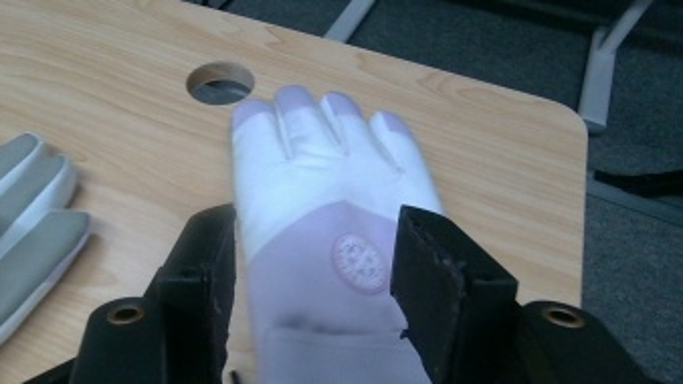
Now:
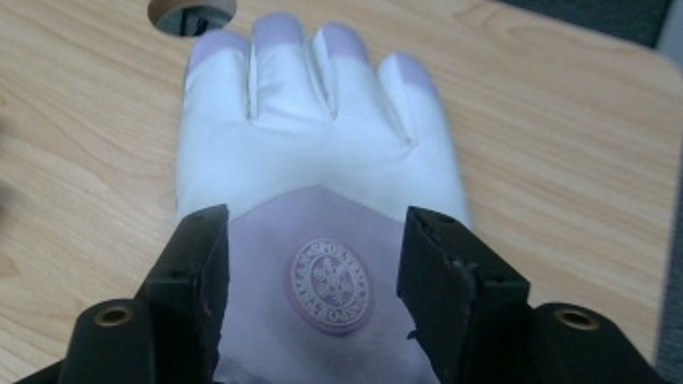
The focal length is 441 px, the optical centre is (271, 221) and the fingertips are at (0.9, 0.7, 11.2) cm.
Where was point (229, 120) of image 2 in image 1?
[274, 161]
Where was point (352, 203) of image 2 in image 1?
[366, 211]
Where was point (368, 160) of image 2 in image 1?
[374, 183]
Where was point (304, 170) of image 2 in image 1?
[331, 191]
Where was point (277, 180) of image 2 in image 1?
[314, 199]
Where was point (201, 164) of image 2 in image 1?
[258, 193]
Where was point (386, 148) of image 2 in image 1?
[385, 174]
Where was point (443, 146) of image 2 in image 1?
[422, 172]
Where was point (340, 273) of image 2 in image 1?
[365, 256]
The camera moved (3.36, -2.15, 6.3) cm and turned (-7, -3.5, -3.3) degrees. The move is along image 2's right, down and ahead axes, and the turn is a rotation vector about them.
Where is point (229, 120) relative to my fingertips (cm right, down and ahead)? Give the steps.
Match in image 1: (274, 161)
Lens distortion: small
Without the rotation = (274, 161) rotated by (7, 3.5, 3.3) degrees = (307, 106)
Shift in x = 307 - 229 = 78 px
Pixels from centre = 307 - 271 = 36 px
Depth = (focal length · move right - pixels from centre · move ahead) / shift = (441 · 3.36 - 36 · 6.3) / 78 = (1481.76 - 226.8) / 78 = 1254.96 / 78 = 16.1 cm
Right of the camera = (x - centre x) · depth / focal length = (229 - 271) · 16.1 / 441 = -1.5 cm
Down from the camera = (y - centre y) · depth / focal length = (120 - 221) · 16.1 / 441 = -3.7 cm
From the fingertips = (right, down, depth) - fingertips = (-1.5, -3.7, 16.1) - (0.9, 0.7, 11.2) = (-2.4, -4.4, 4.9) cm
Would the fingertips close on that exact spot? no
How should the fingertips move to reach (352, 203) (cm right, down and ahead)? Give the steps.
Match in image 1: (366, 211)
Lens distortion: small
Without the rotation = (366, 211) rotated by (7, 3.5, 3.3) degrees = (398, 163)
Shift in x = 398 - 352 = 46 px
Pixels from centre = 398 - 271 = 127 px
Depth = (focal length · move right - pixels from centre · move ahead) / shift = (441 · 3.36 - 127 · 6.3) / 46 = (1481.76 - 800.1) / 46 = 681.66 / 46 = 14.8 cm
Right of the camera = (x - centre x) · depth / focal length = (352 - 271) · 14.8 / 441 = 2.7 cm
Down from the camera = (y - centre y) · depth / focal length = (203 - 221) · 14.8 / 441 = -0.6 cm
From the fingertips = (right, down, depth) - fingertips = (2.7, -0.6, 14.8) - (0.9, 0.7, 11.2) = (1.8, -1.3, 3.6) cm
Would the fingertips close on that exact spot? no
